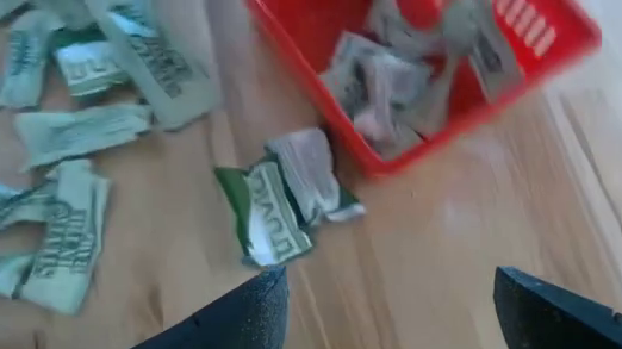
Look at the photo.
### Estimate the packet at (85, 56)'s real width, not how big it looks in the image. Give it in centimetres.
About 2.7 cm, judging by the image.

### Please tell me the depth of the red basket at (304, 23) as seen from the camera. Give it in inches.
Estimated at 8.5 in.

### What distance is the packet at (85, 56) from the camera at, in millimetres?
Somewhere near 193 mm.

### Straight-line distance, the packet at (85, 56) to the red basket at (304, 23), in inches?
It comes to 4.5 in.

